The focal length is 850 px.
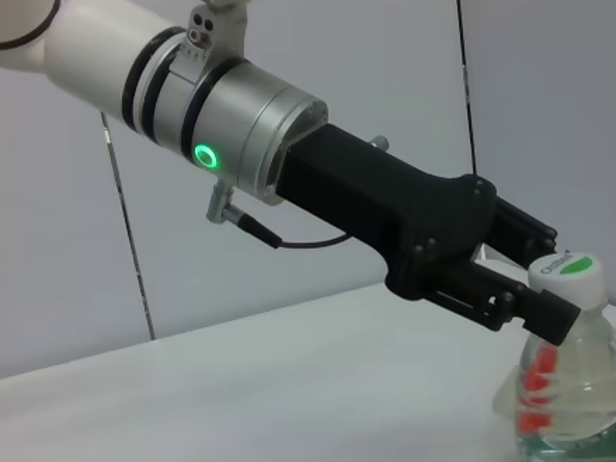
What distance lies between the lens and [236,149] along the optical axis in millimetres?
386

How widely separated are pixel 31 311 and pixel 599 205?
0.568 metres

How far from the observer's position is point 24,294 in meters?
0.863

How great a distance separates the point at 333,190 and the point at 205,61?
0.272 feet

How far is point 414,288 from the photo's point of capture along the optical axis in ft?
1.204

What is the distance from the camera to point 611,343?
38.1cm

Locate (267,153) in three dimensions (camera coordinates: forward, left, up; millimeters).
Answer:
(380, 18, 34)

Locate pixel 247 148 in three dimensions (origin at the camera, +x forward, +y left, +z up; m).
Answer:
(0.384, 0.027, 0.037)

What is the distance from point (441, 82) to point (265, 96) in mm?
607

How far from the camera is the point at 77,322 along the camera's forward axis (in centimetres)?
88.6

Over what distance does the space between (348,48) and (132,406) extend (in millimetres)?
434

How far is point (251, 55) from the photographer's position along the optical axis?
0.887 meters

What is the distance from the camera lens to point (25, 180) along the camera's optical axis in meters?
0.842

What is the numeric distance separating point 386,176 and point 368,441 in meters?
0.302

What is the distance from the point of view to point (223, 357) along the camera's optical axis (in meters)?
0.826

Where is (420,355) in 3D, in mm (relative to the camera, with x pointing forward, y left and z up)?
(758, -101, -113)

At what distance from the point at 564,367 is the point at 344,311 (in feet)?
1.727

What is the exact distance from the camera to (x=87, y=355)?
35.21 inches

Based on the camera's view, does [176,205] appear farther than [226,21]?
Yes

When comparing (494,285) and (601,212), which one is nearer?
(494,285)

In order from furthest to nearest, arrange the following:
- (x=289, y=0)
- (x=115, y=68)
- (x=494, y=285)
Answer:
(x=289, y=0), (x=115, y=68), (x=494, y=285)

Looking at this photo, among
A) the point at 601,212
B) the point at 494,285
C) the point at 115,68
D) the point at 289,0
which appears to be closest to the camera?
the point at 494,285
